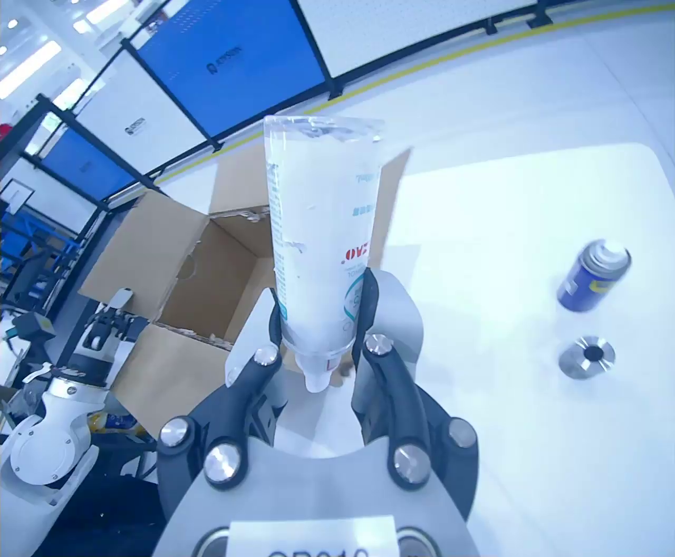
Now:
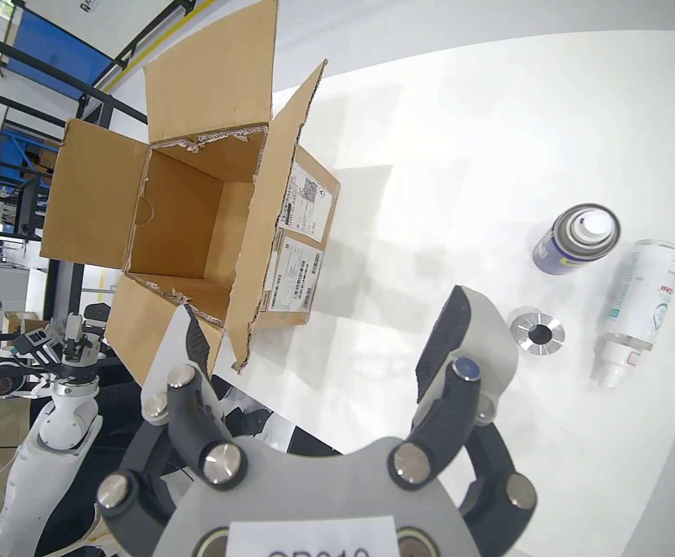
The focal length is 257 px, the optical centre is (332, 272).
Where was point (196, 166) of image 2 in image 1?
[241, 240]
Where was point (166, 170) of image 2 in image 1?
[216, 237]
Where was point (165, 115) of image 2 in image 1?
[233, 193]
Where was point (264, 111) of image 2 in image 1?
hidden
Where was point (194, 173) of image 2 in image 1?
[236, 245]
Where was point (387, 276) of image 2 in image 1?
[429, 330]
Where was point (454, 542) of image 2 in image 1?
on the gripper
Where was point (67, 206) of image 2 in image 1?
[121, 251]
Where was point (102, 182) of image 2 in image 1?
[159, 236]
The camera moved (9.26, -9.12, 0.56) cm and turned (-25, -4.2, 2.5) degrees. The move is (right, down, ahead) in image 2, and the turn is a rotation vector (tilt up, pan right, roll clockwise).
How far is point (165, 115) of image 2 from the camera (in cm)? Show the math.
In image 1: (233, 193)
Lens distortion: too large to triangulate
Estimated depth ≈ 37.3 cm
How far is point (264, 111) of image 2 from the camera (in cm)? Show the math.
In image 1: hidden, so can't triangulate
Estimated depth ≈ 26.7 cm
